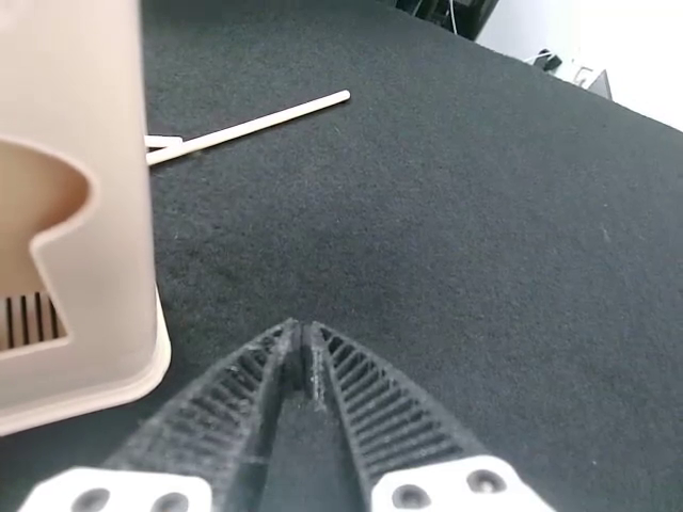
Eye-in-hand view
From where the picture was taken, the spot at pixel x=188, y=495 is about 75 millimetres away.
The camera depth at the spot at pixel x=409, y=421 is 97 millimetres.
The z-distance from the camera to the spot at pixel x=648, y=186 is 326 millimetres.
In the comparison between the spot at pixel x=201, y=491 and the spot at pixel x=493, y=237, the closer to the camera is the spot at pixel x=201, y=491.
Seen from the camera, the spot at pixel x=292, y=233 lies at a depth of 234 millimetres.
From the viewpoint of this photo, the spot at pixel x=401, y=243 is 245 millimetres away.
The spot at pixel x=648, y=186 and the spot at pixel x=401, y=243 are 197 millimetres apart.
